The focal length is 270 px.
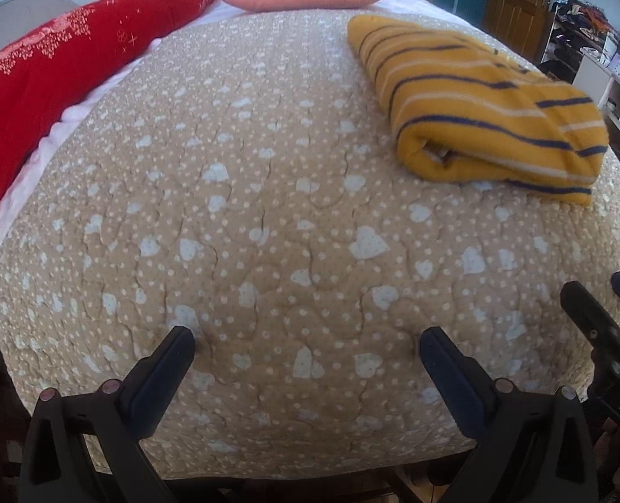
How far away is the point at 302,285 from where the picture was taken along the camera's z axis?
0.400 ft

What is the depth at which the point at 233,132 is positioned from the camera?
0.182m

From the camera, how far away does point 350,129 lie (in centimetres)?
17.5

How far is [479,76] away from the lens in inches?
4.89

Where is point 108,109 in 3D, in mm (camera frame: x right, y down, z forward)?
(-265, -187, 239)

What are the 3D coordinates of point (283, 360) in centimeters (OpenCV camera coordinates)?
(-1.2, 4.9, 11.2)

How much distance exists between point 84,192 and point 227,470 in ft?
0.798

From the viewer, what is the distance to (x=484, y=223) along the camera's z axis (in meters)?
0.134

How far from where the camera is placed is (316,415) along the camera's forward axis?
0.369 ft

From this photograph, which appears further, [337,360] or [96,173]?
[96,173]

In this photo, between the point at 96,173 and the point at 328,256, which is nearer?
the point at 328,256

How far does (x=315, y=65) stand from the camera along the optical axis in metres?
0.243

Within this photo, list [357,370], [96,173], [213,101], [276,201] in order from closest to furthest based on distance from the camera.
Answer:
[357,370]
[276,201]
[96,173]
[213,101]

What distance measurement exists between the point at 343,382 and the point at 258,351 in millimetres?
41

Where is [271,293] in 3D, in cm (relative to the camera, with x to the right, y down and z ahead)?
(-1.8, 1.9, 12.1)

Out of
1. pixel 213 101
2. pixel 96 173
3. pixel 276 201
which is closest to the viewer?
pixel 276 201

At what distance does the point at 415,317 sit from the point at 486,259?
5.6 centimetres

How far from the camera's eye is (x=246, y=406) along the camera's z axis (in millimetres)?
113

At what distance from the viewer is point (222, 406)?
113 mm

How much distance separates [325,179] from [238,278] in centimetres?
7.5

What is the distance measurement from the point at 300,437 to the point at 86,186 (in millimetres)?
246

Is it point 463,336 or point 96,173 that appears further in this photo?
point 96,173

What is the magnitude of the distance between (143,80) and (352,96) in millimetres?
319
